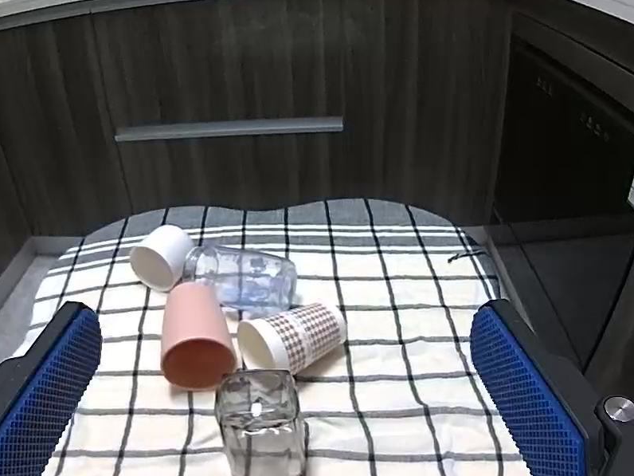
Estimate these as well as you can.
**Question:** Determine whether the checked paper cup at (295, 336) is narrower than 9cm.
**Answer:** yes

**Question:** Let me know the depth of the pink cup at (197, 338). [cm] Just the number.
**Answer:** 42.3

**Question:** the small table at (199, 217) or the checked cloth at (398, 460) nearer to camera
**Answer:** checked cloth

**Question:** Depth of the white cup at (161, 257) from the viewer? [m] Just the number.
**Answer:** 0.562

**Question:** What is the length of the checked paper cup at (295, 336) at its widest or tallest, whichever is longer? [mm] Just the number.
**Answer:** 107

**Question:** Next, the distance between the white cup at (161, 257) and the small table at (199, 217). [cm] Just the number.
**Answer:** 18.1

